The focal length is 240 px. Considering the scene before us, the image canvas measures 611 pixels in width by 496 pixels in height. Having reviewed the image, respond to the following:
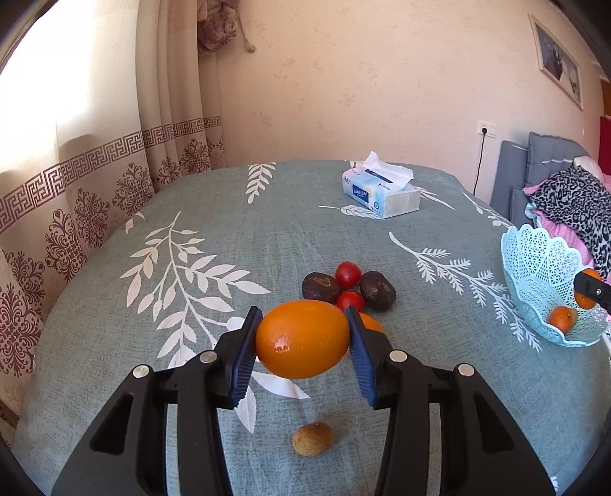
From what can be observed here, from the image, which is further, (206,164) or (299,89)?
(299,89)

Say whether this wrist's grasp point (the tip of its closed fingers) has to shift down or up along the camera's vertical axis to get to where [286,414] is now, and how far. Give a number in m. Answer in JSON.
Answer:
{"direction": "down", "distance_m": 0.086}

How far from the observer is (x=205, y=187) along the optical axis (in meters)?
0.48

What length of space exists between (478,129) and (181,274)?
5.328 ft

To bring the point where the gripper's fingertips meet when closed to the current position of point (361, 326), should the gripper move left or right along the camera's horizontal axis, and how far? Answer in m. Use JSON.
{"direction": "right", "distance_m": 0.027}

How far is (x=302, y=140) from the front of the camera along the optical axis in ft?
3.51

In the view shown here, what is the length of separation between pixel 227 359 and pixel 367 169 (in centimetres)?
42.0

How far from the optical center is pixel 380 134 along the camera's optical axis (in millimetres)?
1058

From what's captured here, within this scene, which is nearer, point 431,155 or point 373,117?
point 373,117

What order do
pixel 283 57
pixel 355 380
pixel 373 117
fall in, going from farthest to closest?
1. pixel 373 117
2. pixel 283 57
3. pixel 355 380

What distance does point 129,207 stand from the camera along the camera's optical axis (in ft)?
1.50

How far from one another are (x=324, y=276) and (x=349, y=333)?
0.460 ft

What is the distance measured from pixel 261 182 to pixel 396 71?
102.2 cm

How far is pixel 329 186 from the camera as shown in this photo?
1.539 ft

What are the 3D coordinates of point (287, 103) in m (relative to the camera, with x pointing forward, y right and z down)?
(0.962, -0.072, -0.710)

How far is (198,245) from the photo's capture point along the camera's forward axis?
318mm

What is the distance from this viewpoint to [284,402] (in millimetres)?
151

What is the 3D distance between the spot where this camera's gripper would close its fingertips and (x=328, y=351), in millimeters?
41

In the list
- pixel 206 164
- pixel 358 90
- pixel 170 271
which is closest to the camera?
pixel 170 271

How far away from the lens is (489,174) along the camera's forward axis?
114.9 centimetres

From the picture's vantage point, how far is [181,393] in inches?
2.23

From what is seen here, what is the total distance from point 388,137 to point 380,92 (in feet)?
0.81

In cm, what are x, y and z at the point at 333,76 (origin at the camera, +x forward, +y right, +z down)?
(89.0, 14.7, -83.8)

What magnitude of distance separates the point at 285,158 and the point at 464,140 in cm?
107.8

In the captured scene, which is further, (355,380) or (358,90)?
(358,90)

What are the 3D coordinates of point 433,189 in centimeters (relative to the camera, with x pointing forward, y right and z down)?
(47.2, 30.2, -14.4)

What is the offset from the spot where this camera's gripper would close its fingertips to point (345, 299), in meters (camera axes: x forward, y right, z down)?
(0.081, 0.040, 0.010)
